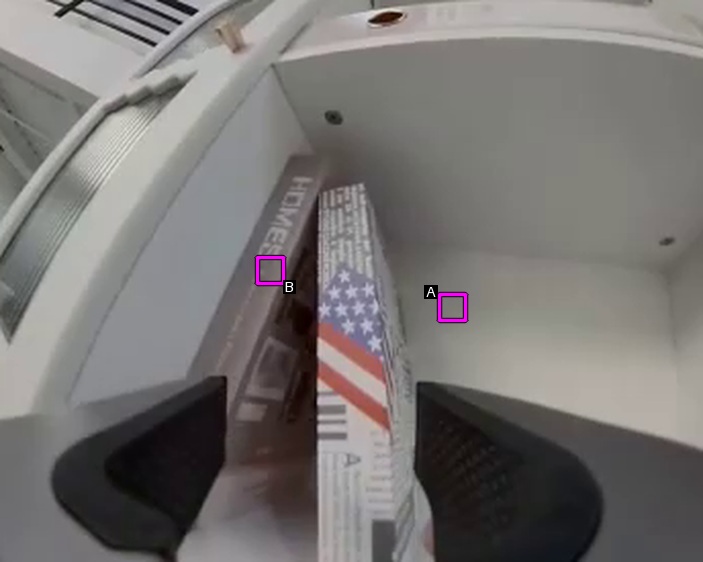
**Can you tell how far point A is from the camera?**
Approx. 34 centimetres.

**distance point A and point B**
Approx. 22 centimetres.

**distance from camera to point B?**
Approx. 20 centimetres.

